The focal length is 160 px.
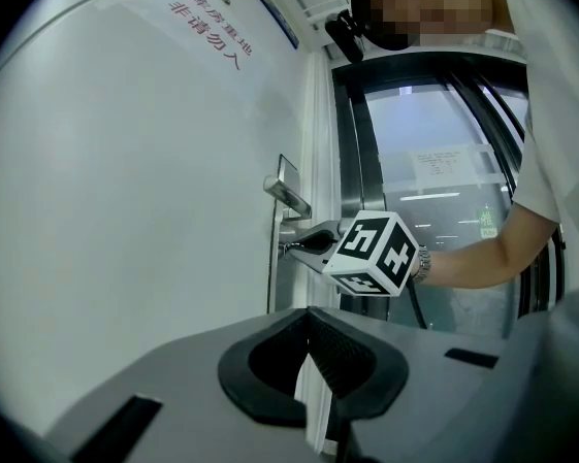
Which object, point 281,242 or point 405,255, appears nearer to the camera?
point 405,255

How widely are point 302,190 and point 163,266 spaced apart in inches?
12.47

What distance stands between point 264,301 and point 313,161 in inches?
13.71

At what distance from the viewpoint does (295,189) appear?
1.137ft

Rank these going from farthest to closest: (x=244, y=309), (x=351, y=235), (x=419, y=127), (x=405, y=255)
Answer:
(x=419, y=127) → (x=244, y=309) → (x=351, y=235) → (x=405, y=255)

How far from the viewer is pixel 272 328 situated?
77mm

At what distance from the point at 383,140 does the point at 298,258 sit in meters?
0.871

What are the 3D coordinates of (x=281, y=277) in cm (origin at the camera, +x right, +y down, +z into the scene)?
(-1.6, 8.5, 27.9)

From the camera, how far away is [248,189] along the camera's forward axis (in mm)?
239

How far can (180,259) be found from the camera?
14.8 centimetres

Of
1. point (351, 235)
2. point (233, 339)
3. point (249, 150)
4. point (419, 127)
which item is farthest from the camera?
point (419, 127)

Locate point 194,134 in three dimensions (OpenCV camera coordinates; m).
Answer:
(-0.119, -0.119, 0.161)

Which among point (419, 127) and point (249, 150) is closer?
point (249, 150)

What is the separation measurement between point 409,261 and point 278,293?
0.215 metres

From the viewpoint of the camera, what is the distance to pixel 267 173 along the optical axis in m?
0.280

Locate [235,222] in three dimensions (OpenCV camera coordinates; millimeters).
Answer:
(-76, -13, 216)

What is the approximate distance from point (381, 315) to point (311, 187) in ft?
2.026

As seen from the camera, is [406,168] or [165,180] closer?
[165,180]

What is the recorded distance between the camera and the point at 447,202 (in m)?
0.489

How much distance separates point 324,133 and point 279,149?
0.243 m

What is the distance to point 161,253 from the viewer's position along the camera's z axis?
0.434 feet

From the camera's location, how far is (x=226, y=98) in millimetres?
195

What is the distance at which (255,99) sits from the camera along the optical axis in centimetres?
25.0
